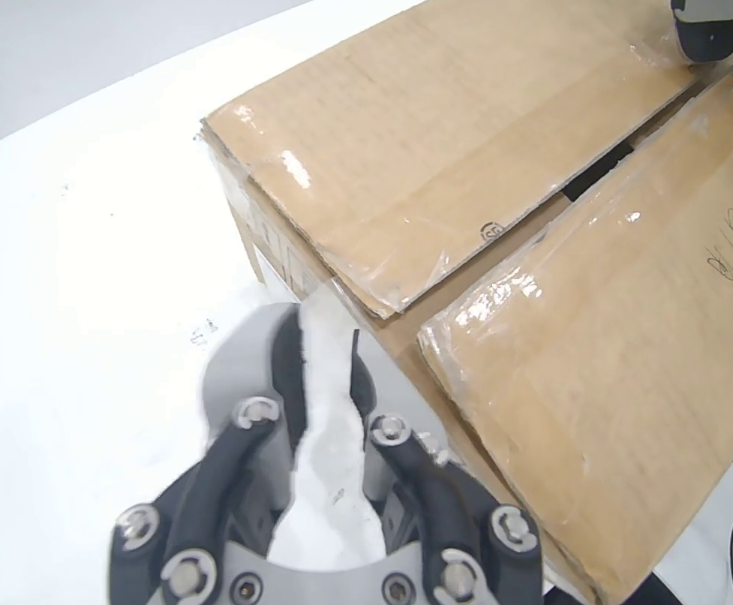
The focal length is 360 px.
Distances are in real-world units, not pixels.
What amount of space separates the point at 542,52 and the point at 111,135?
36.2 cm

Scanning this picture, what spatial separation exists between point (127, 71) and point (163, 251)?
1.264m

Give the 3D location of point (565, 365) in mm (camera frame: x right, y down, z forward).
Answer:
(72, 23, 134)

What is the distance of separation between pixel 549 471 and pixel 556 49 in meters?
0.205

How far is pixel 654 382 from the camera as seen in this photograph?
0.458 ft

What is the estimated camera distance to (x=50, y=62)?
1103 mm

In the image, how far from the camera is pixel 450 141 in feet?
0.545

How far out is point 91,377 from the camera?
0.254m

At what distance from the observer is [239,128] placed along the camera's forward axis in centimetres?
15.1

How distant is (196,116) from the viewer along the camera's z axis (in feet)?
1.142

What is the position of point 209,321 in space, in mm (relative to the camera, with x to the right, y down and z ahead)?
(-129, 15, 284)

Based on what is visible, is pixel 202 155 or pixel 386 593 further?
pixel 202 155

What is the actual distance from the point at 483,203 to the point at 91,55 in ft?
5.248

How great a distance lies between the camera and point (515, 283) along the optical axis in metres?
0.141

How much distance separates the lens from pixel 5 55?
1.090 meters

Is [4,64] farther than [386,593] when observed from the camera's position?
Yes

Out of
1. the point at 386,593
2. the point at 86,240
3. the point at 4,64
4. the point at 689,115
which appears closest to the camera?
the point at 386,593

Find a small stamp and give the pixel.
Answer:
(492, 230)
